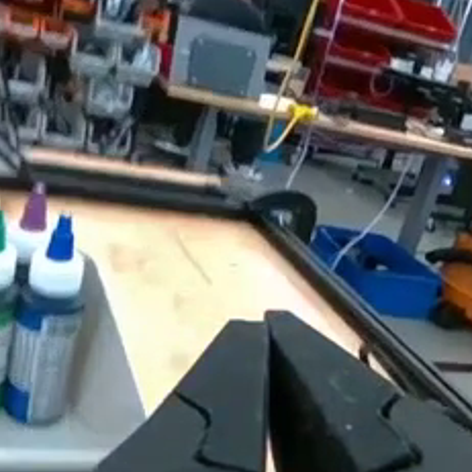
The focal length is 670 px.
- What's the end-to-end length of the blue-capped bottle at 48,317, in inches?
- 4.6 in.
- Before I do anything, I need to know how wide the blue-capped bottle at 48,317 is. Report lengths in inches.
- 1.3 in.
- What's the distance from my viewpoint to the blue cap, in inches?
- 13.3 in.
